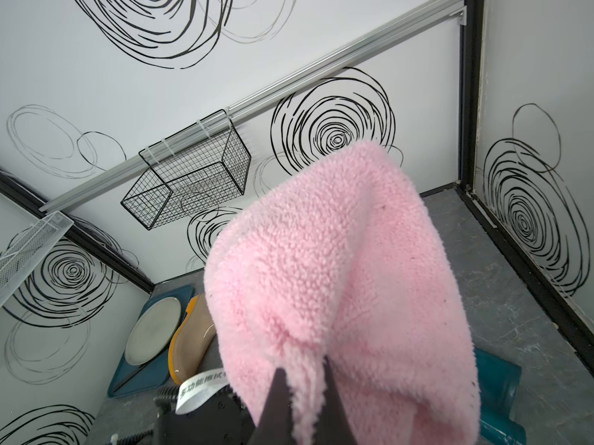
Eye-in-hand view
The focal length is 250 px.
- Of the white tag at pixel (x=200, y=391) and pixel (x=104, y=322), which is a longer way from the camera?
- That would be pixel (x=104, y=322).
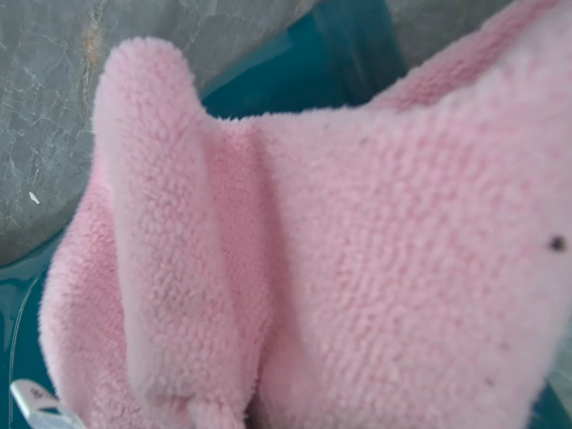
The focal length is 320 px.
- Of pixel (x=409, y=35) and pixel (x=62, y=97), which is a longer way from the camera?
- That would be pixel (x=62, y=97).
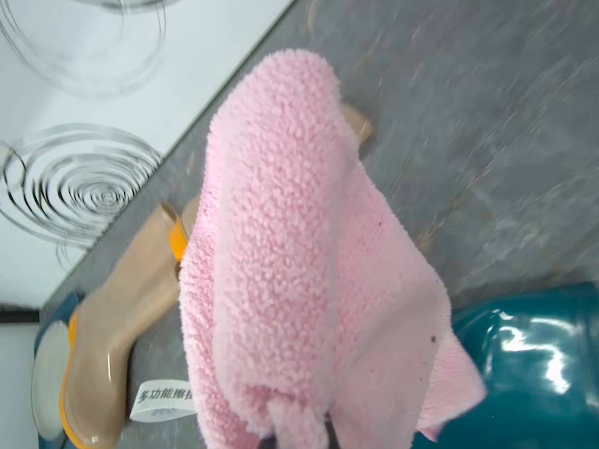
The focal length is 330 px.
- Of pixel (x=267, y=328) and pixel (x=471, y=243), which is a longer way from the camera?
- That would be pixel (x=471, y=243).
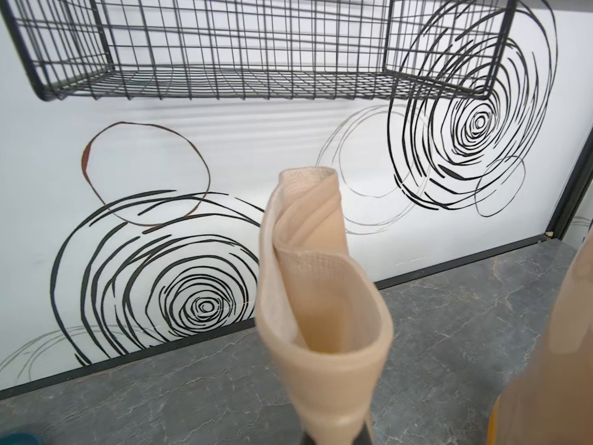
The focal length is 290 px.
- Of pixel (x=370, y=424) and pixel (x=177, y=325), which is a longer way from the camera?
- That would be pixel (x=177, y=325).
